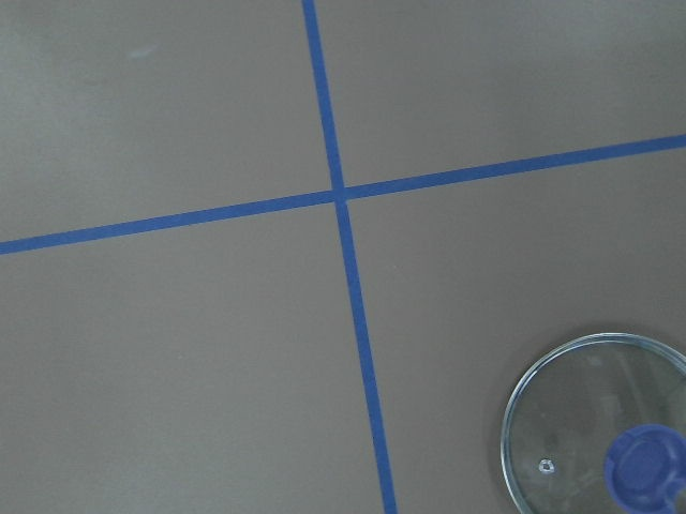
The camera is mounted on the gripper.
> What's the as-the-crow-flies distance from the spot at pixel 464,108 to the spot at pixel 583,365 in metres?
0.225 m.
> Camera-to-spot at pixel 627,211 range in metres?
0.395 m.
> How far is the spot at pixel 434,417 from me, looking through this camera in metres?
0.394 m.
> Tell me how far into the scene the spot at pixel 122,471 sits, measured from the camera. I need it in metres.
0.402 m.
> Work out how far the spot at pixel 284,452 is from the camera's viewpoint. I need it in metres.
0.398 m.
